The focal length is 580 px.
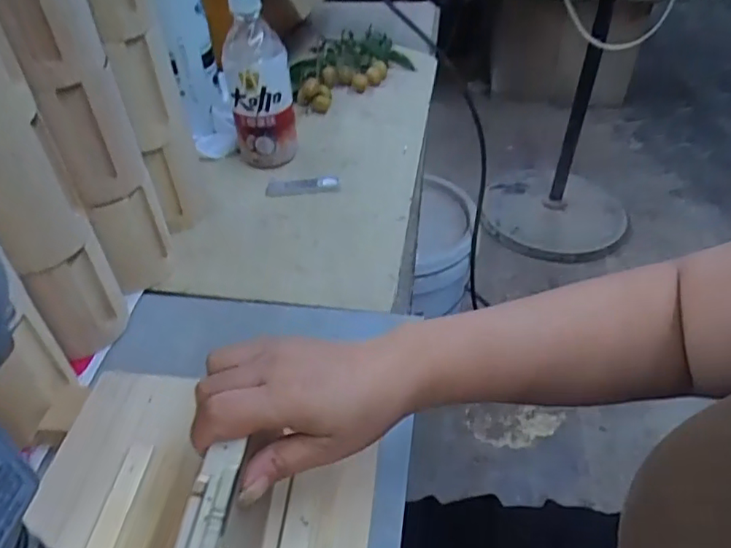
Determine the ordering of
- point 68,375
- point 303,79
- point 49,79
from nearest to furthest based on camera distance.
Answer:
point 49,79 < point 68,375 < point 303,79

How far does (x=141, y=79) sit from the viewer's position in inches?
18.99

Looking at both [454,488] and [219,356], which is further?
[454,488]

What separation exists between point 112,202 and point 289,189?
205mm

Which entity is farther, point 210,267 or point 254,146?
point 254,146

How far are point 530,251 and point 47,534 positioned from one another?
4.477 feet

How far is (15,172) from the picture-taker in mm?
375

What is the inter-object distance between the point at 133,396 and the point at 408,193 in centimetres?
34.5

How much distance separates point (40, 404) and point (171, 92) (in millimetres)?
290

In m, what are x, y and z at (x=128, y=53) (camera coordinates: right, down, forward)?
(-0.190, -0.177, 0.462)

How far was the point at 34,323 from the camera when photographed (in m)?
0.397

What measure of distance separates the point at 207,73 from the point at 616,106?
164.8cm

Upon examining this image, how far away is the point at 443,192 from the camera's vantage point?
3.631 feet

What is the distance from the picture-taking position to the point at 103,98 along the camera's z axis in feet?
1.448

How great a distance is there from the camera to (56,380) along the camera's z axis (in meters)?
0.421

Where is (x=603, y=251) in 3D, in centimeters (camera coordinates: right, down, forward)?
(63.8, -6.0, 154.4)

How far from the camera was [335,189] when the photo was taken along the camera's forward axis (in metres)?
0.635

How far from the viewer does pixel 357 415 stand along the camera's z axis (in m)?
0.295

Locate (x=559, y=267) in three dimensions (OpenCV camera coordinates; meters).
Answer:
(0.509, -0.018, 1.515)

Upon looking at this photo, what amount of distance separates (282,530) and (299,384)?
91mm

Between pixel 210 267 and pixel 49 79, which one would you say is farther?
pixel 210 267

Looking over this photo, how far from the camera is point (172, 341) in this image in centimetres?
49.4

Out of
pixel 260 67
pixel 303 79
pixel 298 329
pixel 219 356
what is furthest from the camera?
pixel 303 79
